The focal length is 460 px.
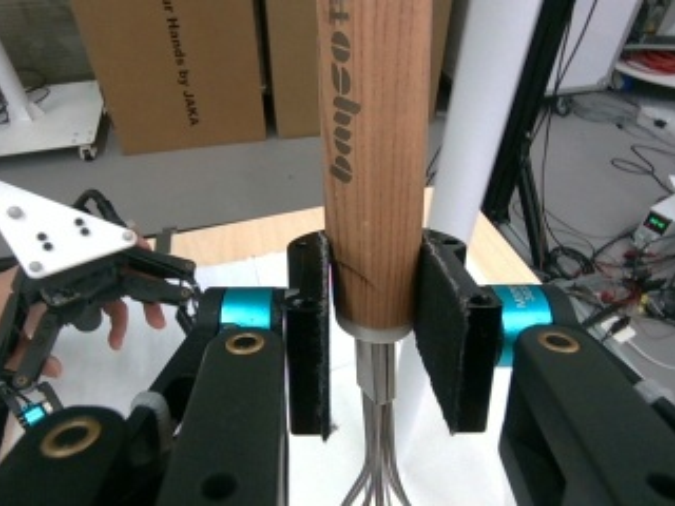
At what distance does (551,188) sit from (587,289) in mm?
605

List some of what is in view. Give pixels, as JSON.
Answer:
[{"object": "wooden handle", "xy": [374, 159]}]

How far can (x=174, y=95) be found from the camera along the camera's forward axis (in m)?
1.93

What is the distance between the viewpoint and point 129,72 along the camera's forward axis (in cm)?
181.2

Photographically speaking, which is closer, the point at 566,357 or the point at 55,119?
the point at 566,357

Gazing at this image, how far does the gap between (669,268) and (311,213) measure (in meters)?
1.41

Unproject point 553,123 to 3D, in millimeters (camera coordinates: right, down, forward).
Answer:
(1090, -656, 2335)

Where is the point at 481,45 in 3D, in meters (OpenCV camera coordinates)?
(0.047, -0.068, 0.150)

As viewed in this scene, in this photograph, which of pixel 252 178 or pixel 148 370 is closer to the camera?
pixel 148 370

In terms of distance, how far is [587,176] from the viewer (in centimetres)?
198.9

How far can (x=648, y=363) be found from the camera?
4.271ft

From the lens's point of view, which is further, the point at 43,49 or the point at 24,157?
the point at 43,49

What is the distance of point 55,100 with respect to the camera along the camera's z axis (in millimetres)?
2252

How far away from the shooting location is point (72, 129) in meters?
2.04

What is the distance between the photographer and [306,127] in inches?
85.18

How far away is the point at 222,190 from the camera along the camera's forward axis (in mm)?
1885

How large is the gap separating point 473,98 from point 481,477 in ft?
1.06

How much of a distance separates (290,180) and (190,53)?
64.1 centimetres
